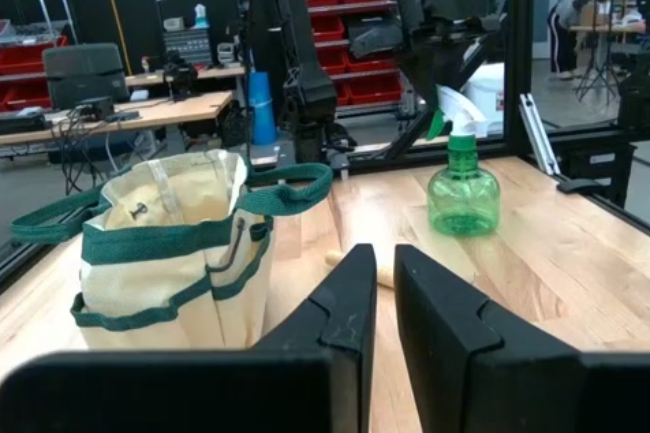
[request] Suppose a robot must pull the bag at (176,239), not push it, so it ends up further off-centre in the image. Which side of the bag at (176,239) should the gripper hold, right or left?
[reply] left
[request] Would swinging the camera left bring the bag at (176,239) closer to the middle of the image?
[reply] yes
